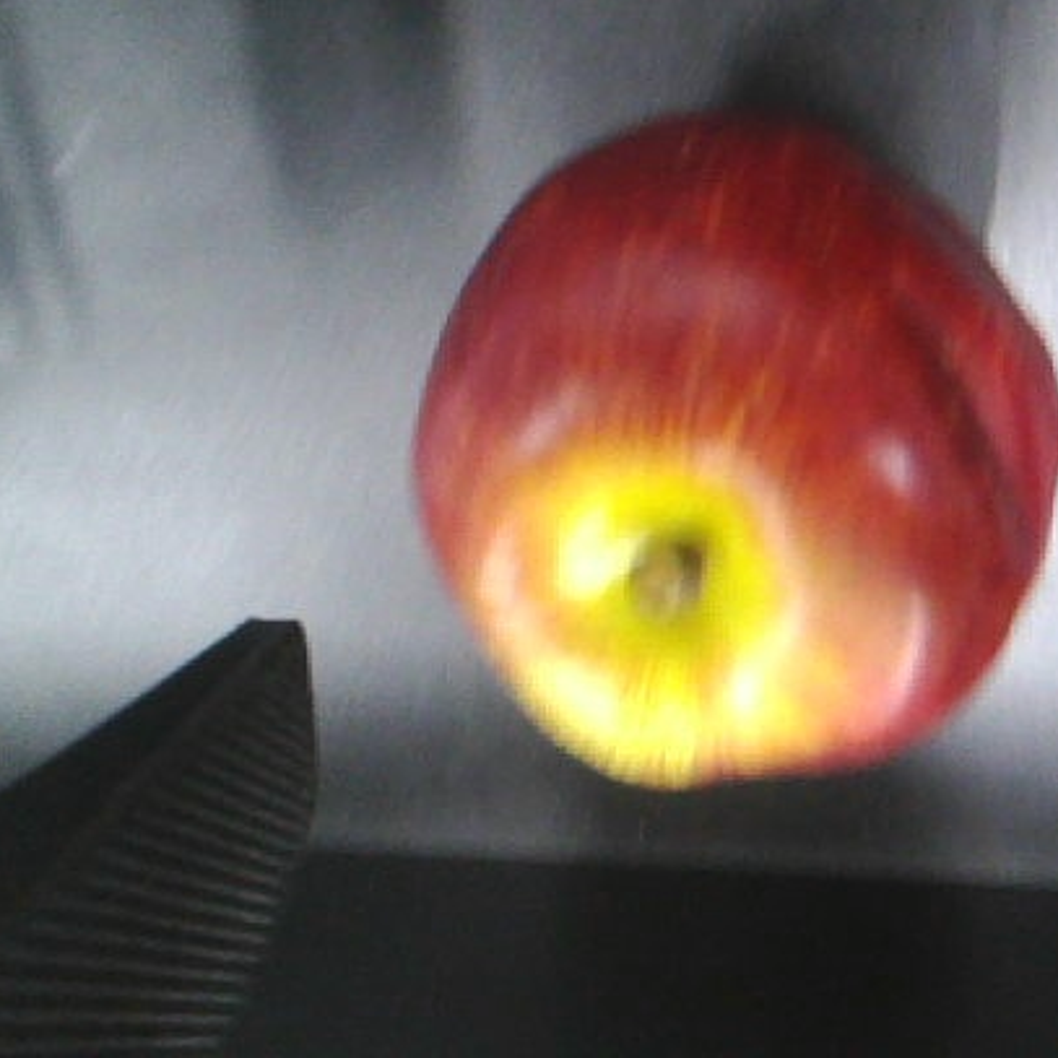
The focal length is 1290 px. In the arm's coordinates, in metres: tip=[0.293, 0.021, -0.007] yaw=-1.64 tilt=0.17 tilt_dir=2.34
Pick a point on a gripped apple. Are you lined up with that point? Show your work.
Gripped apple: pixel (742, 419)
Spot straight below the gripper: (737, 647)
Error right in the image: about -0.001 m
Error up in the image: about 0.025 m
Image right, in the arm's axes = (cos(yaw), sin(yaw)) = (cos(-1.64), sin(-1.64)) = (-0.069, -0.998)
Image up, in the arm's axes = (-sin(yaw), cos(yaw)) = (0.998, -0.069)
Move = error right * image right + error up * image up = -0.001 * (-0.069, -0.998) + 0.025 * (0.998, -0.069) = (0.025, -0.001) m
Goal = tip + move = (0.293, 0.021) + (0.025, -0.001) = (0.318, 0.020) m
Length of the move = sqrt(0.025^2 + (-0.001)^2) = 0.025 m
Lined up (within 0.02 m)? 0.025 >= 0.02, so no
